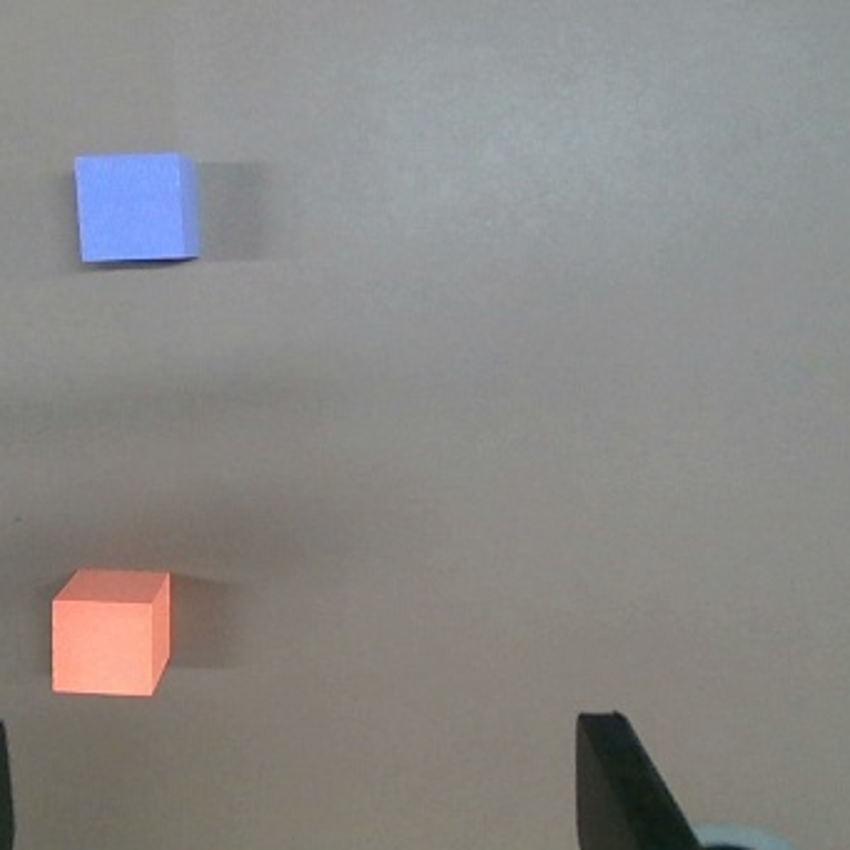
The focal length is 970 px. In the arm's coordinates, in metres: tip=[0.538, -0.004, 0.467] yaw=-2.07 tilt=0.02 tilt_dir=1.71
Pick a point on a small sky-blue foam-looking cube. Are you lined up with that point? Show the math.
Small sky-blue foam-looking cube: at (138, 198)
Where the gripper would land: (347, 382)
Error right in the picture ~ -0.117 m
Error up in the picture ~ 0.116 m
Picture right, in the arm's axes = (cos(yaw), sin(yaw)) = (cos(-2.07), sin(-2.07)) = (-0.479, -0.878)
Picture up, in the arm's axes = (-sin(yaw), cos(yaw)) = (0.878, -0.479)
Move = error right * picture right + error up * picture up = -0.117 * (-0.479, -0.878) + 0.116 * (0.878, -0.479) = (0.158, 0.047) m
New position = tip + move = (0.538, -0.004) + (0.158, 0.047) = (0.696, 0.043) m
Length of the move = sqrt(0.158**2 + 0.047**2) = 0.165 m
Lined up (within 0.02 m)? 0.165 >= 0.02, so no
